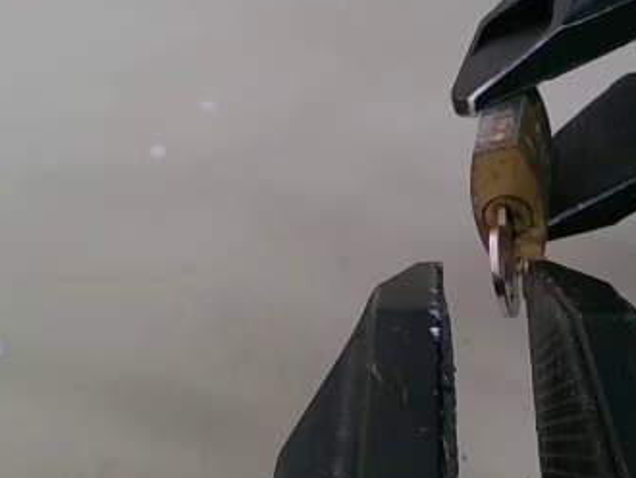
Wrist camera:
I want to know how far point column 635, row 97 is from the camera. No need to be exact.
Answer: 6 inches.
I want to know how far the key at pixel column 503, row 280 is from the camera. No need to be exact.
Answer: 4 inches.
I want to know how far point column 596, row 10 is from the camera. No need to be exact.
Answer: 4 inches.
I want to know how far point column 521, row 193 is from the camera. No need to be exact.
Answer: 4 inches.
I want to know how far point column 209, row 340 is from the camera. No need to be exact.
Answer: 8 inches.
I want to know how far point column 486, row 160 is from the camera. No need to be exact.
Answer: 4 inches.
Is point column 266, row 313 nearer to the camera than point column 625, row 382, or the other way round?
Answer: Point column 625, row 382.
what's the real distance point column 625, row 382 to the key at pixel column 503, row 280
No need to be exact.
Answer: 2 inches.
